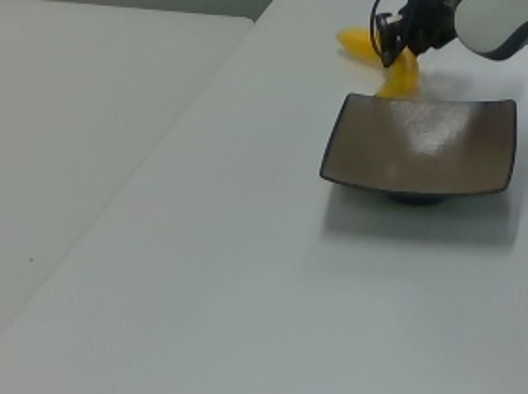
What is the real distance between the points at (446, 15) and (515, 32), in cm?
20.5
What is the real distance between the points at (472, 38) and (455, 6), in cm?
4.2
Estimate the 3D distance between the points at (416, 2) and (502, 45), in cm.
21.6
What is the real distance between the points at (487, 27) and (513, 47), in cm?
3.9
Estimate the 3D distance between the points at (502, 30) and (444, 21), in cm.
20.7
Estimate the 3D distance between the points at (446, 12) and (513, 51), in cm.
18.3
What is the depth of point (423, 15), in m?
1.450
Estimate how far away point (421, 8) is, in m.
1.445
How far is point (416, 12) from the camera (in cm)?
145.5
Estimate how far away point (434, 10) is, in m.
1.433
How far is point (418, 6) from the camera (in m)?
1.448
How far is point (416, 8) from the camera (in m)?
1.452
